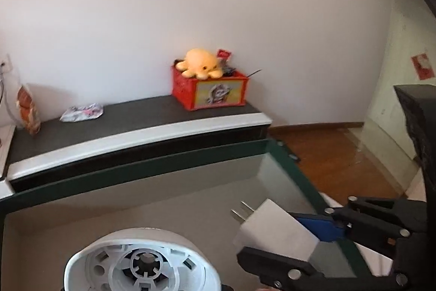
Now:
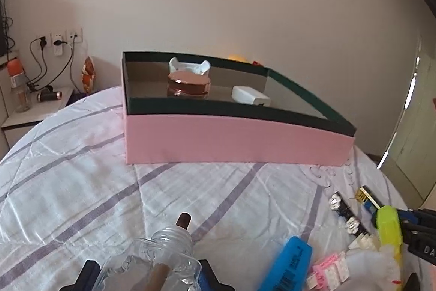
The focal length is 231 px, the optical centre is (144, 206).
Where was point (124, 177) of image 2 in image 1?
out of view
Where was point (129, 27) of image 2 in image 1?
[63, 40]
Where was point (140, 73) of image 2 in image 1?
[38, 224]
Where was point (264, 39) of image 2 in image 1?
[228, 22]
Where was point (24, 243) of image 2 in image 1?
out of view
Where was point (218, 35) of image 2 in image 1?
[172, 27]
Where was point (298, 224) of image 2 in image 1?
out of view
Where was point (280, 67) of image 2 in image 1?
[250, 51]
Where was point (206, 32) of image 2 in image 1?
[157, 26]
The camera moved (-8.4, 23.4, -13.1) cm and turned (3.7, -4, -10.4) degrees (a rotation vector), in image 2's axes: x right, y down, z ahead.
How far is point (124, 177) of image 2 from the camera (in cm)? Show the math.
Match in image 1: out of view, so can't triangulate
Estimated depth ≈ 18.3 cm
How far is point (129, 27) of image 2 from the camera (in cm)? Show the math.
Match in image 1: (63, 40)
Lens distortion: too large to triangulate
Estimated depth ≈ 94.8 cm
